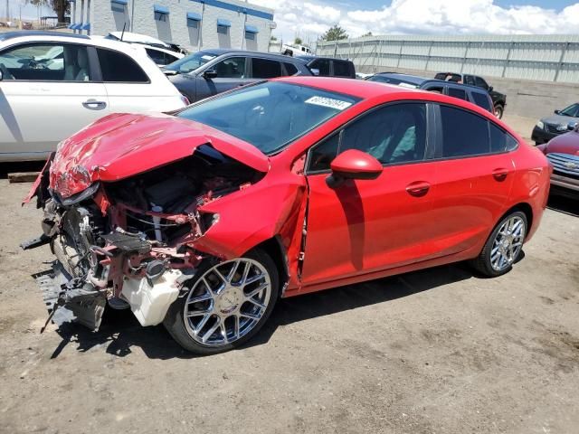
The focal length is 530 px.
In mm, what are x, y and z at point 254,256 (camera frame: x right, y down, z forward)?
(-208, 235, 3186)

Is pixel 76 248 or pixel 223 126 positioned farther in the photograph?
pixel 223 126

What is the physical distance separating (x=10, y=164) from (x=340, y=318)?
532 cm

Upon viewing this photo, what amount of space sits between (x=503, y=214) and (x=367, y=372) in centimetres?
235

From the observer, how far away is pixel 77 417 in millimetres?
2641

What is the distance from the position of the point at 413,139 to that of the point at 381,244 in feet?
2.81

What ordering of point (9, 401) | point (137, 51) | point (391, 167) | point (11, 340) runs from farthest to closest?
point (137, 51) > point (391, 167) > point (11, 340) > point (9, 401)

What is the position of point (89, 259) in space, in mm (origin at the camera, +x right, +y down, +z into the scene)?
(-1127, 237, 2996)

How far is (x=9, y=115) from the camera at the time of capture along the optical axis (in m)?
5.82

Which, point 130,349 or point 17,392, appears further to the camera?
point 130,349

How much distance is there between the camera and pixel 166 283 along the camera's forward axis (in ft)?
9.30

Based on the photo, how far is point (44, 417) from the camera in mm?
2615

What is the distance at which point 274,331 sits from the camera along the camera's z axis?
3682 millimetres

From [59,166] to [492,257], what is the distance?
12.7 feet

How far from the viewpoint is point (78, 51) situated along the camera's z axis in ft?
20.8

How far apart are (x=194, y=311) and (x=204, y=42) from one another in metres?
39.3

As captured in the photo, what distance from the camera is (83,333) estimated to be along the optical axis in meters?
3.35

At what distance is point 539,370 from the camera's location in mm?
3707

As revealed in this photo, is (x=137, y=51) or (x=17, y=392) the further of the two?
(x=137, y=51)

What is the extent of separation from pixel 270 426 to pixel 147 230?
1.27m

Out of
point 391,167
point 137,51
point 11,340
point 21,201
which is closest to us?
point 11,340

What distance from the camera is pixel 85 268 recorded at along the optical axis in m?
3.09

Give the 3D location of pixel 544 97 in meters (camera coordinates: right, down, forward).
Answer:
(12.07, -5.68, 25.23)
